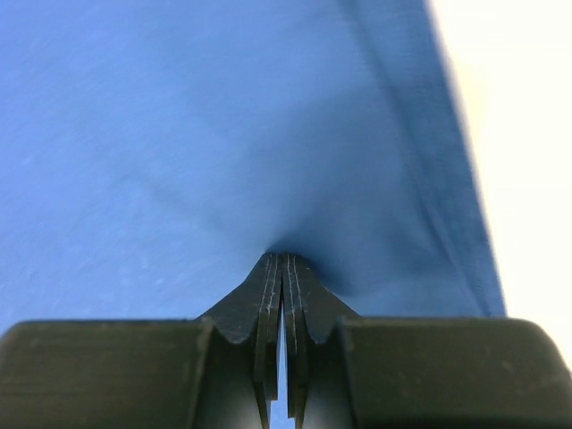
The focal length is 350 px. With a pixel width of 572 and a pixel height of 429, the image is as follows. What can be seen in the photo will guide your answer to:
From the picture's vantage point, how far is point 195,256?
0.15m

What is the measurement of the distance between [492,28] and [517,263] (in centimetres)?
8.4

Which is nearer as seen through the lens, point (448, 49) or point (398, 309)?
point (448, 49)

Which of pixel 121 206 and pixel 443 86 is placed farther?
pixel 121 206

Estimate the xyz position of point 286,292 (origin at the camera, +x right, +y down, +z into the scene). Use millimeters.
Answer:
(1, 23, 100)

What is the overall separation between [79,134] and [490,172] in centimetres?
14.7

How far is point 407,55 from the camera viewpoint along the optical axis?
106 millimetres

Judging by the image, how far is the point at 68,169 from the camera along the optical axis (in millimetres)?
135

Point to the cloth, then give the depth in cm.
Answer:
[180, 134], 12.6 cm

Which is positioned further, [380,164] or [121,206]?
[121,206]

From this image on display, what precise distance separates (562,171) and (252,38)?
0.11 meters

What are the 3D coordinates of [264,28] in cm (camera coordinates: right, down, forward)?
(-0.6, -5.7, 10.8)

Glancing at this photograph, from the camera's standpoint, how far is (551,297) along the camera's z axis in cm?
13.7

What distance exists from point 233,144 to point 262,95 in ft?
0.07

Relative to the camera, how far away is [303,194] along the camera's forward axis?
126 mm

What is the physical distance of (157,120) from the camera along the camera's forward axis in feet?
0.41

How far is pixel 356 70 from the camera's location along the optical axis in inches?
4.29

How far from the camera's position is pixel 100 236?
0.481 ft
